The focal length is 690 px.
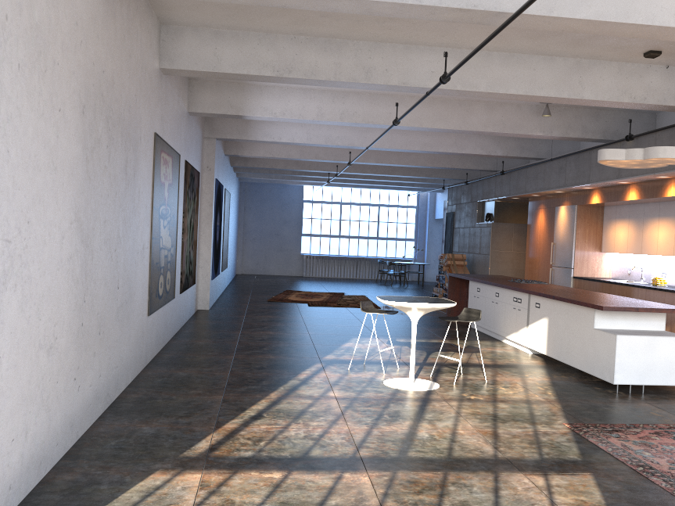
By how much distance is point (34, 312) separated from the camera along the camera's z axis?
4080 millimetres

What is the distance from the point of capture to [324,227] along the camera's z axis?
27446 mm

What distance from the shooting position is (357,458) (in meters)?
4.99

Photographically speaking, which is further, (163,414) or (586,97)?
(586,97)

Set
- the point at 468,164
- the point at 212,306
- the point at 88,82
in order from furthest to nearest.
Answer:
the point at 468,164 > the point at 212,306 > the point at 88,82

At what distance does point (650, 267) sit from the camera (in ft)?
40.0

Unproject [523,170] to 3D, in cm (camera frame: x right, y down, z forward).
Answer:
(406, -181, 1507)

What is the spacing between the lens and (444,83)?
739cm

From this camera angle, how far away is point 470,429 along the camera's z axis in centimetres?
589

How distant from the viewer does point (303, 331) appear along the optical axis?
11569 mm

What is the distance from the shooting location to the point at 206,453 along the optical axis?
16.3 ft

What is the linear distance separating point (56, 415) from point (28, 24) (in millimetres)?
2453

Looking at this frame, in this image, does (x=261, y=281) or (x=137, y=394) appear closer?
(x=137, y=394)

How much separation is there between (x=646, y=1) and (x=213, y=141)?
9.73 metres

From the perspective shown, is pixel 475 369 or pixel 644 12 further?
pixel 475 369

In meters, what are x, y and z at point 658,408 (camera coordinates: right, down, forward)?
(3.28, 1.59, 6.98)

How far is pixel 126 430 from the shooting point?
5453mm

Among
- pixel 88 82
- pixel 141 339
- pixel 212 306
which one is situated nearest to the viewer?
pixel 88 82

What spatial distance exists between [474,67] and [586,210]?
6061 mm

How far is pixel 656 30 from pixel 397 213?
21871mm

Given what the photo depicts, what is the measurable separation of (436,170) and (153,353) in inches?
521

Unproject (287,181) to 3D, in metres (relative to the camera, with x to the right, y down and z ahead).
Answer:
(-1.84, -2.62, 25.55)

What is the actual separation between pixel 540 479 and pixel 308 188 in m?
23.2
